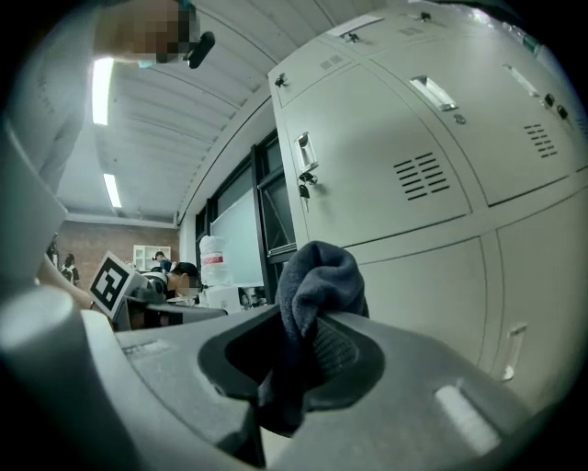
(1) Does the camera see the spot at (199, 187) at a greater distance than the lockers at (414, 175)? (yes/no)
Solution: yes
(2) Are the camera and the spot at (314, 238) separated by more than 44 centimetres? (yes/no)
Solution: no
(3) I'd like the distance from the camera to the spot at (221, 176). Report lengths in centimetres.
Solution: I'd estimate 213.7 centimetres.
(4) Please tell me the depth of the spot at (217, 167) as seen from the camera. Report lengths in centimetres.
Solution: It's about 193.2 centimetres away.
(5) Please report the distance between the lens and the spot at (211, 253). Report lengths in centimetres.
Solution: It's 112.7 centimetres away.
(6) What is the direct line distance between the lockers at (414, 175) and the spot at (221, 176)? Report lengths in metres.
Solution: approx 2.623 metres
